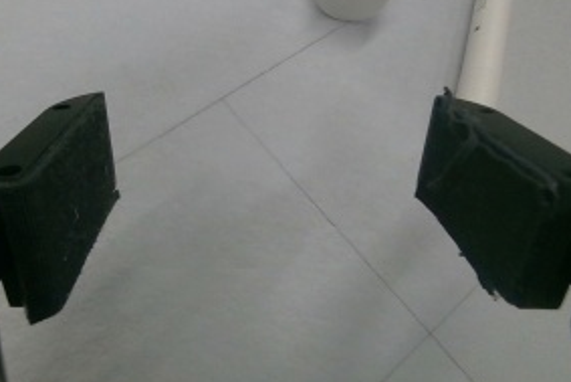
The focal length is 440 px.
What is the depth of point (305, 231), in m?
0.126
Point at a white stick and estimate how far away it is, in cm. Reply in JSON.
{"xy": [479, 77], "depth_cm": 14.4}
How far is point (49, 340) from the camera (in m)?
0.109
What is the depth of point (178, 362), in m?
0.108
